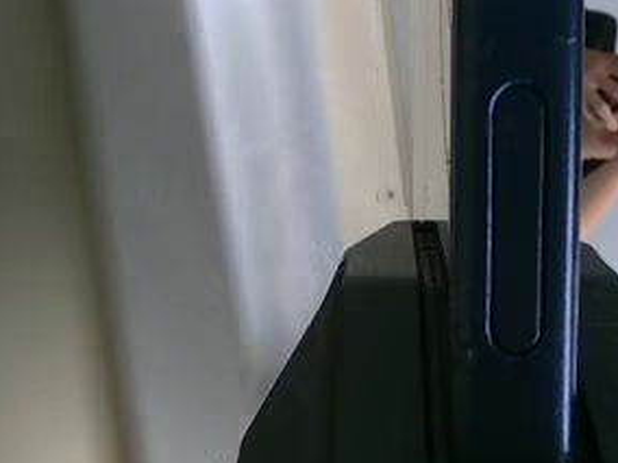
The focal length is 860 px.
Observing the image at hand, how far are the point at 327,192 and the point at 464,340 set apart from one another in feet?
0.726

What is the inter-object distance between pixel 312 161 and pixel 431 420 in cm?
21.2

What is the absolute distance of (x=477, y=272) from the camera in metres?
0.062

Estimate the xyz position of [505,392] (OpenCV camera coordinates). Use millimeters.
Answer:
(14, 12, 61)

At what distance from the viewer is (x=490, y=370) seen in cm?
6.1

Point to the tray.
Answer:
(205, 83)

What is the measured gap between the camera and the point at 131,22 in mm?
167

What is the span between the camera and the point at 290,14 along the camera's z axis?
0.896 ft

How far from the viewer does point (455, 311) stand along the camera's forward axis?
2.47 inches

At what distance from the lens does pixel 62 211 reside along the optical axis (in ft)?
0.507

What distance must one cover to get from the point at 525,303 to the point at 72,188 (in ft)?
0.374

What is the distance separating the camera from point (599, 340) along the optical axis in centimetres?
7.2

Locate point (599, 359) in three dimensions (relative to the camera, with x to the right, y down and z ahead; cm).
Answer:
(2.4, 1.1, 7.0)

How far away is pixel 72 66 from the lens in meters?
0.162
